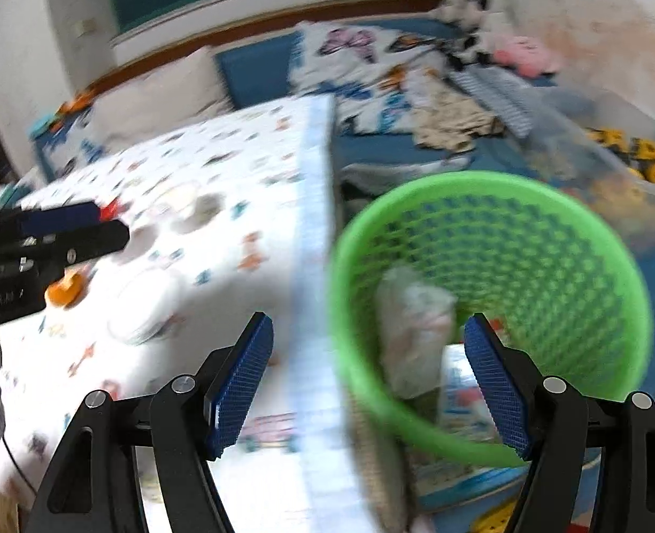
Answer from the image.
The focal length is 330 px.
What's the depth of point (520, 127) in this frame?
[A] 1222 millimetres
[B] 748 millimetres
[B] 748 millimetres
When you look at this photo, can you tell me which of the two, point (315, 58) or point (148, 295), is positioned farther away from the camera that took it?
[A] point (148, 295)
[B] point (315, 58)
[B] point (315, 58)
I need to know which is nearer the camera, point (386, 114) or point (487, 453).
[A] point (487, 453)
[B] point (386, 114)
[A] point (487, 453)
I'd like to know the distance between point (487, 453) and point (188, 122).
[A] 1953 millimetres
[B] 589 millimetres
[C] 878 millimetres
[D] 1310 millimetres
[D] 1310 millimetres
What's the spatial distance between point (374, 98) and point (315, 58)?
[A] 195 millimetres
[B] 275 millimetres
[B] 275 millimetres
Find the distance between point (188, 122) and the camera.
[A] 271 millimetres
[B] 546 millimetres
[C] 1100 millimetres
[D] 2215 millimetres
[C] 1100 millimetres
